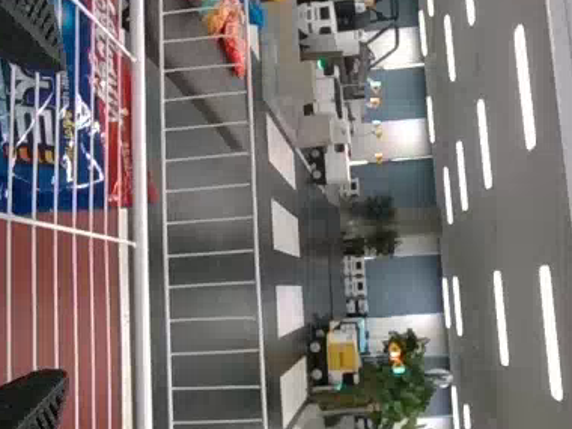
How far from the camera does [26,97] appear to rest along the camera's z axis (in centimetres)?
44.0

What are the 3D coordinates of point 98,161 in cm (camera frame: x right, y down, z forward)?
(-15.2, -4.3, 48.6)

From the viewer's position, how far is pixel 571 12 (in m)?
0.45

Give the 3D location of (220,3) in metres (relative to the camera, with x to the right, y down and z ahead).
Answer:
(-0.141, -0.457, 1.286)

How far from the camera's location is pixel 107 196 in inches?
19.66

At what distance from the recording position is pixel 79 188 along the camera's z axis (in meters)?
0.47

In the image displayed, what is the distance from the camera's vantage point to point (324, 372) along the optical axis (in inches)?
310.89

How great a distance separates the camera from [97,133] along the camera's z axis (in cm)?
48.2

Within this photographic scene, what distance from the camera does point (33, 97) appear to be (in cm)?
44.3

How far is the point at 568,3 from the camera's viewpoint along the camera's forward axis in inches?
17.84

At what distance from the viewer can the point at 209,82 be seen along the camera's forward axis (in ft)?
4.69

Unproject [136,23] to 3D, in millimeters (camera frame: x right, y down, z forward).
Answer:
(-131, -168, 522)
